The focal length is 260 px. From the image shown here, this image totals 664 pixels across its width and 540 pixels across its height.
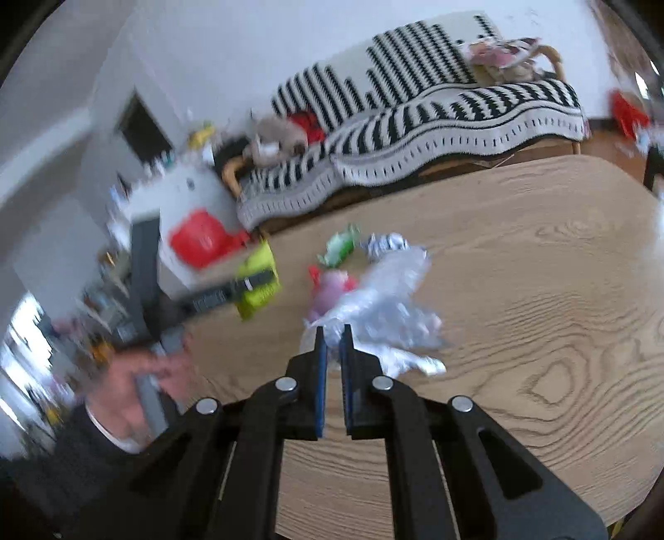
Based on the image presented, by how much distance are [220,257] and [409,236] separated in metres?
1.19

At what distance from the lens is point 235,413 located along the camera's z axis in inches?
2.71

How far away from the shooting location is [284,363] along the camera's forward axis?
0.32m

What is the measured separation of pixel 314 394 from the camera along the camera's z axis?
0.252 feet

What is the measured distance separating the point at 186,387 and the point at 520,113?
1090 millimetres

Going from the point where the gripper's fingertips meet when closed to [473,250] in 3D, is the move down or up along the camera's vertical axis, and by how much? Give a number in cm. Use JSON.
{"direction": "up", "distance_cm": 6.4}

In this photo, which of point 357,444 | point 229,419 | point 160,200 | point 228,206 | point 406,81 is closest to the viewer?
point 229,419

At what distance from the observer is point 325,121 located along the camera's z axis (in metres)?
1.27

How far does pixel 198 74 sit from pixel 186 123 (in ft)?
1.47

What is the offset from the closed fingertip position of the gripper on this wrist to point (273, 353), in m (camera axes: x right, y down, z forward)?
(-0.085, 0.078, 0.210)

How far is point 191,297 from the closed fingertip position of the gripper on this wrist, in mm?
127

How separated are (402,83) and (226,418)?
1.46m

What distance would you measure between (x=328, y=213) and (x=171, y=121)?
5.917ft

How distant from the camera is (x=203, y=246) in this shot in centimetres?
128.4

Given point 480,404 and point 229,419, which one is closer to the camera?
point 229,419

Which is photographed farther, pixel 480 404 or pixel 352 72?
pixel 352 72

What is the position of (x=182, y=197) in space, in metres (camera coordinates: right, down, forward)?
(-0.988, -0.487, 1.411)

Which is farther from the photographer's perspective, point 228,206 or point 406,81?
point 228,206

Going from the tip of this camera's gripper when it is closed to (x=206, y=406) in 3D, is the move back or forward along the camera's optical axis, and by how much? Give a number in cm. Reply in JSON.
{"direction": "back", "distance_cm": 6.5}

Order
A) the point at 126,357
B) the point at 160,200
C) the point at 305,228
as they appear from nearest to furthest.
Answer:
1. the point at 126,357
2. the point at 305,228
3. the point at 160,200

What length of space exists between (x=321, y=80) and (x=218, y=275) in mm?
1249

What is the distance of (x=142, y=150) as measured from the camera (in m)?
1.77

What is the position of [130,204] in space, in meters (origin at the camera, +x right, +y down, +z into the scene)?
(-1.229, -0.407, 1.143)

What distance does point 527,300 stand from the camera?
202 mm

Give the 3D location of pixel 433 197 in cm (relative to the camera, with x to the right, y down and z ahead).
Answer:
(17.7, -13.1, 41.1)

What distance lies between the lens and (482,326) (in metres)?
0.21

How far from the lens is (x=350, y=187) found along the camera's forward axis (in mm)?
967
